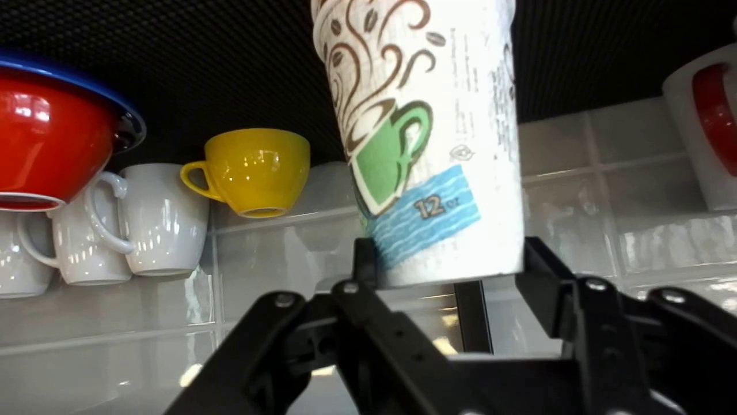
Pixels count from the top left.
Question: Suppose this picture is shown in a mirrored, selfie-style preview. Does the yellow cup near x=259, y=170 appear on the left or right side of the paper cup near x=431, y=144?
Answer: right

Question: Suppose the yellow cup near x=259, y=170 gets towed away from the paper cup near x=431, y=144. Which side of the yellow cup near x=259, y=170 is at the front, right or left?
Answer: left

